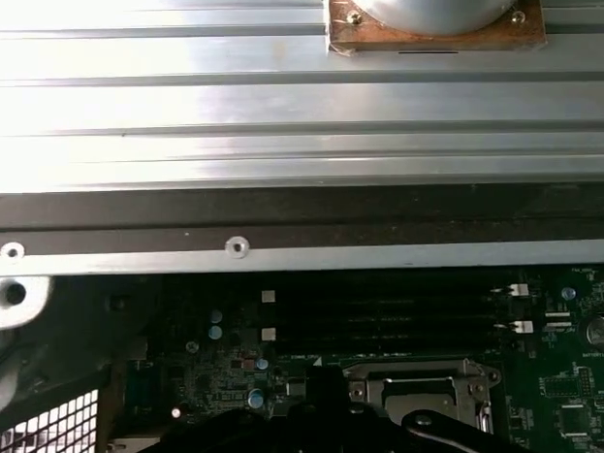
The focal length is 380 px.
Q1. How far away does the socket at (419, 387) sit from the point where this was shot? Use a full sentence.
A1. From the lens, the socket at (419, 387) is about 8 in away.

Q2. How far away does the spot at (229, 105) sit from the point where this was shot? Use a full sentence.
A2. From the lens, the spot at (229, 105) is about 11 in away.

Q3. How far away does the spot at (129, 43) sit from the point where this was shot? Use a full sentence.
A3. From the lens, the spot at (129, 43) is about 11 in away.

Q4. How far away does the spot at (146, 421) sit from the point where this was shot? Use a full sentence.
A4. From the lens, the spot at (146, 421) is about 8 in away.

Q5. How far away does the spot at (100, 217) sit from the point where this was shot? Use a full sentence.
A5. From the lens, the spot at (100, 217) is about 3 in away.

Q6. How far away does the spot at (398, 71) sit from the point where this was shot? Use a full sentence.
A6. From the lens, the spot at (398, 71) is about 11 in away.

